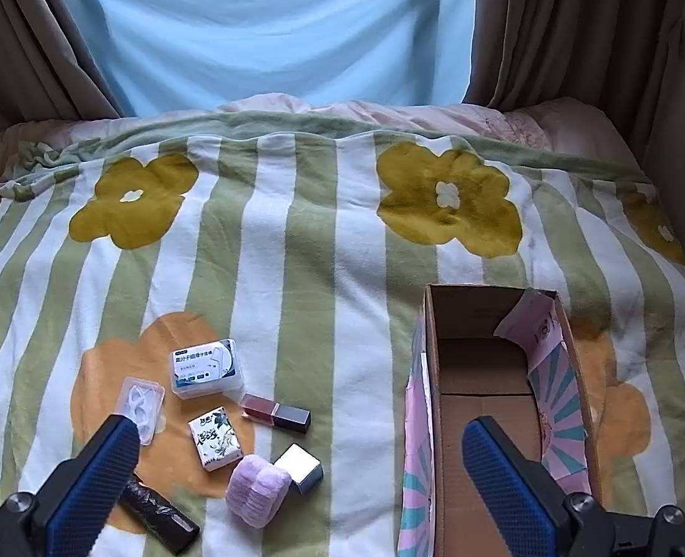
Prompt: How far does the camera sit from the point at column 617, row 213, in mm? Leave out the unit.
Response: 649

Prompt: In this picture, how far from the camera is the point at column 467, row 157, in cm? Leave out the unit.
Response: 65.5

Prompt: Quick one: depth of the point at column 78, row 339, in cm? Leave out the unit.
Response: 46.1

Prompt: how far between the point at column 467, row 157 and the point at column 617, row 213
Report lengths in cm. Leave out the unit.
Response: 36.2

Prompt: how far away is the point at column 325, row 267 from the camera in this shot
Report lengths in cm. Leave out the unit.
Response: 53.3

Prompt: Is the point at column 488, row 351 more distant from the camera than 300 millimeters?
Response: Yes.

